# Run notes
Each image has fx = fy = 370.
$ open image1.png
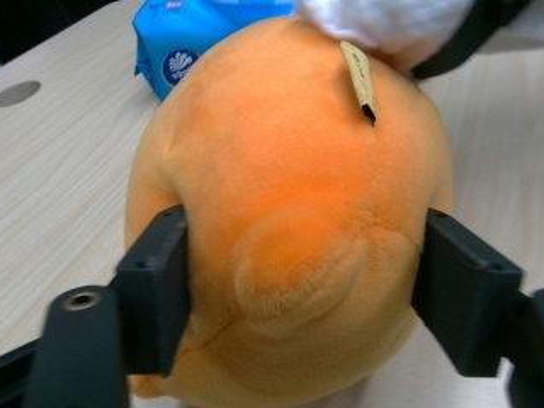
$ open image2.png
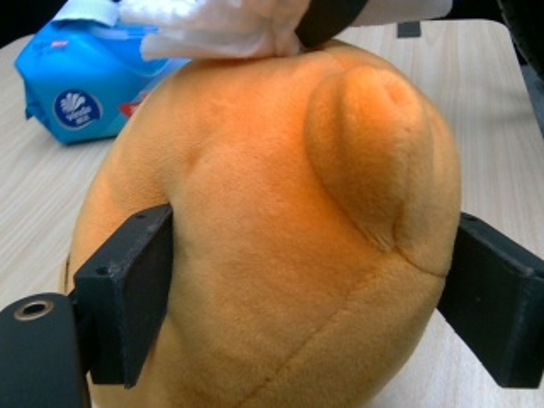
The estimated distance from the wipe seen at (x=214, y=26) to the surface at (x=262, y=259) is 5 centimeters.
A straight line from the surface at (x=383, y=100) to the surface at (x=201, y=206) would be 4 centimeters long.
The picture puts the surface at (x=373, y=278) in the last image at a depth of 7 centimeters.
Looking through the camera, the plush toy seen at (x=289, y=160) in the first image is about 7 centimeters away.
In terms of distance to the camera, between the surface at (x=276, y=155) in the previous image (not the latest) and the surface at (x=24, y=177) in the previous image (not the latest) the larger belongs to the surface at (x=24, y=177) in the previous image (not the latest).
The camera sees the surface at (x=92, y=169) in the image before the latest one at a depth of 27 centimeters.
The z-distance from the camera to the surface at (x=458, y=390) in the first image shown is 14 centimeters.
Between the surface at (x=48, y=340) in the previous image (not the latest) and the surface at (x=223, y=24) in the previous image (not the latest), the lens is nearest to the surface at (x=48, y=340) in the previous image (not the latest).
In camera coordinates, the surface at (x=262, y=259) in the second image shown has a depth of 7 centimeters.
